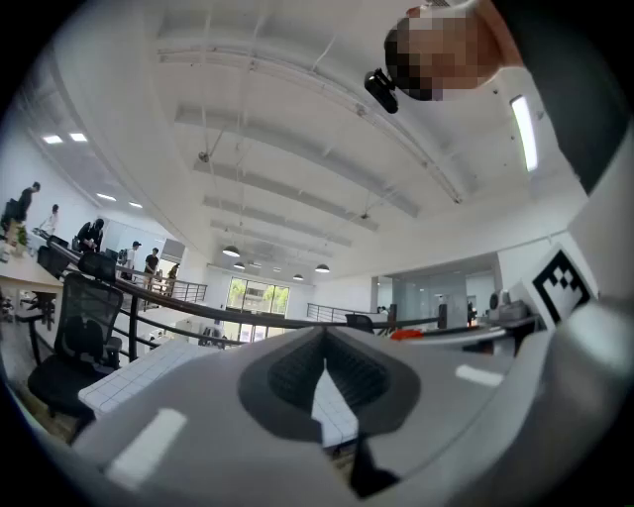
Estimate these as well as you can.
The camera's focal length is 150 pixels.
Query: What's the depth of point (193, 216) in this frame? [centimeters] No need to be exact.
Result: 377 cm
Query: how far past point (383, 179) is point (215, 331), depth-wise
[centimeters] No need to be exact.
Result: 281 cm
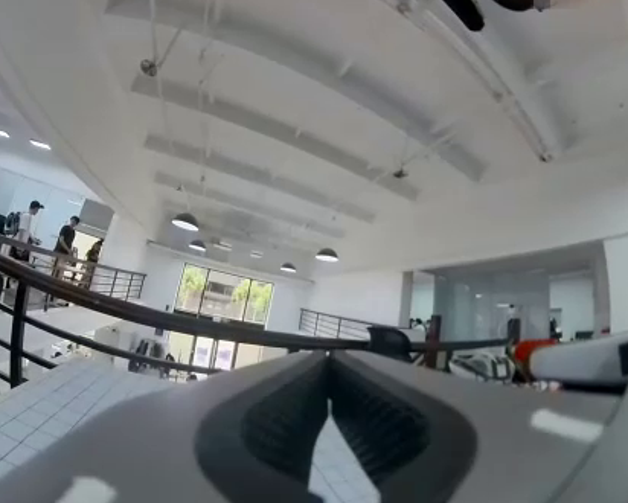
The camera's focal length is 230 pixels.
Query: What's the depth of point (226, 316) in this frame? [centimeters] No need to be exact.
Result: 624 cm
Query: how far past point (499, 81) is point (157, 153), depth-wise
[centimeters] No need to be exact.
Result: 252 cm
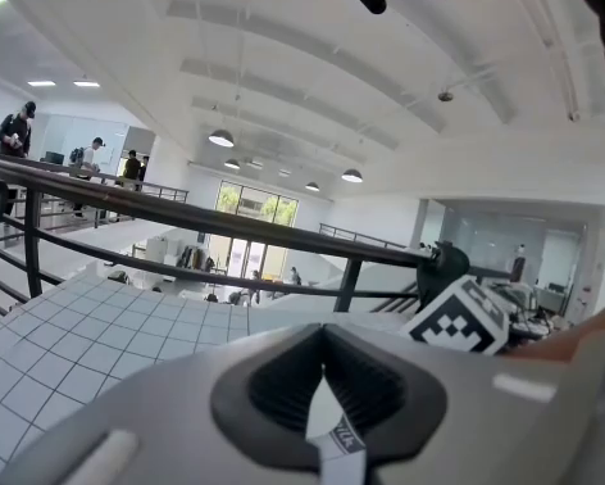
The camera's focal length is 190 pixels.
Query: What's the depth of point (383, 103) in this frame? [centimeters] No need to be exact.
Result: 309 cm
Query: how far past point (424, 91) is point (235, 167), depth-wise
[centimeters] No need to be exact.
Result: 328 cm
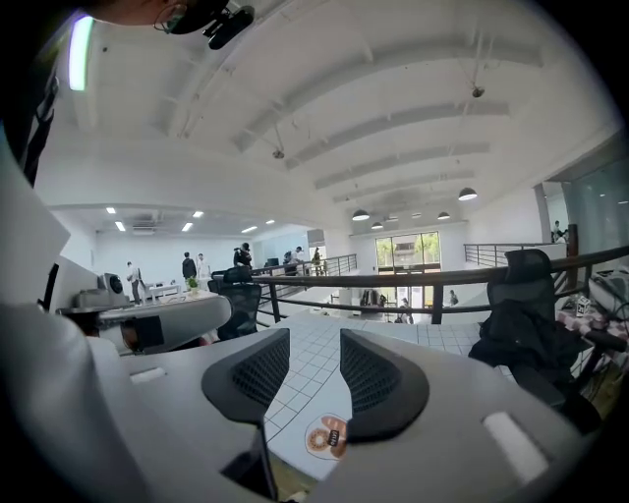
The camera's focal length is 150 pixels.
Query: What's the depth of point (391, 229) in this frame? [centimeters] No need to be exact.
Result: 583 cm
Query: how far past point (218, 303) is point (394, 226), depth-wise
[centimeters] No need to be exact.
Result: 566 cm
